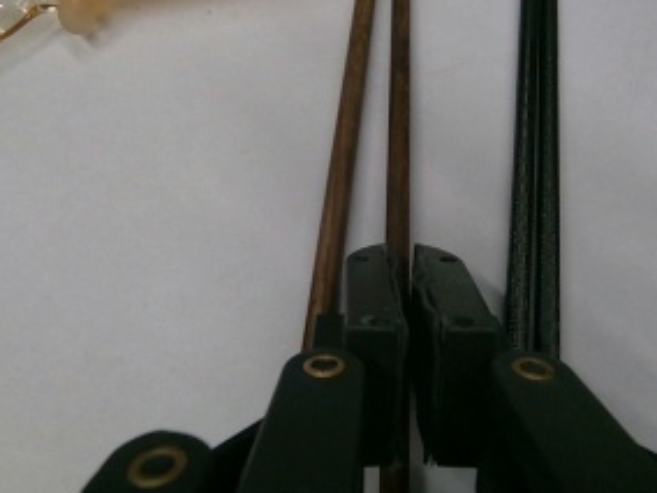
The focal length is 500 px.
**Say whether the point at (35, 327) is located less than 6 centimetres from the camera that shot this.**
No.

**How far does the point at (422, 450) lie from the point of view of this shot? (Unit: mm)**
83 millimetres.

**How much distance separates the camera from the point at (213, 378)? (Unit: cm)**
11.0 centimetres.

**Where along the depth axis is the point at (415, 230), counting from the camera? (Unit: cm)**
11.7 centimetres.

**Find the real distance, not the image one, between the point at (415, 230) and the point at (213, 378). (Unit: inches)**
2.2 inches.

